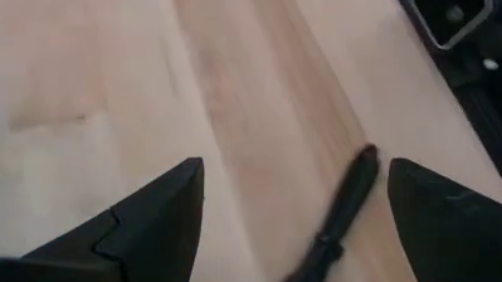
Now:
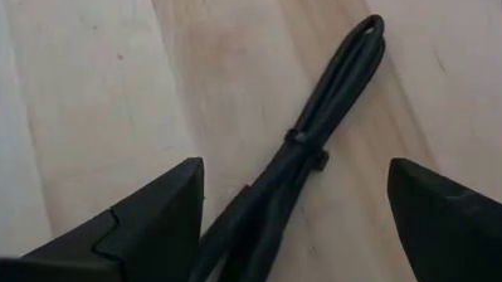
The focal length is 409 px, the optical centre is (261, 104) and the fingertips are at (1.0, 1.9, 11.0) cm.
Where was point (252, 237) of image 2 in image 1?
out of view
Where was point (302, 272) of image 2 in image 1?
out of view
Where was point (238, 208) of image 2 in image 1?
out of view
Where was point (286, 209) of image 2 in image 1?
out of view
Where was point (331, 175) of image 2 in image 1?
[347, 264]
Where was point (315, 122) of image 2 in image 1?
[334, 226]
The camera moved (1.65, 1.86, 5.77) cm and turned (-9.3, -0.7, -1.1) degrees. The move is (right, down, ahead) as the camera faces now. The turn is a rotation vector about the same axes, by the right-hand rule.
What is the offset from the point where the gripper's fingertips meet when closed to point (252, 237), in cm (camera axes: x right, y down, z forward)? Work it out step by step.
Match in image 1: out of view, so can't triangulate
Depth by eye ≈ 11.3 cm
Right of the camera = (x − centre x) × depth ÷ focal length = (252 − 261) × 11.3 ÷ 409 = -0.2 cm
Down from the camera = (y − centre y) × depth ÷ focal length = (237 − 104) × 11.3 ÷ 409 = 3.7 cm
From the fingertips = (right, down, depth) − fingertips = (-0.2, 3.7, 11.3) − (1.0, 1.9, 11.0) = (-1.2, 1.8, 0.3) cm
Would closing now pinch that exact spot? maybe
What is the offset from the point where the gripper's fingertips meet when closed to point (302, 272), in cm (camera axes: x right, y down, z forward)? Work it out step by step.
Match in image 1: out of view, so can't triangulate
Depth by eye ≈ 12.0 cm
Right of the camera = (x − centre x) × depth ÷ focal length = (302 − 261) × 12.0 ÷ 409 = 1.2 cm
Down from the camera = (y − centre y) × depth ÷ focal length = (272 − 104) × 12.0 ÷ 409 = 4.9 cm
From the fingertips = (right, down, depth) − fingertips = (1.2, 4.9, 12.0) − (1.0, 1.9, 11.0) = (0.2, 3.0, 1.0) cm
Would closing now pinch that exact spot? no
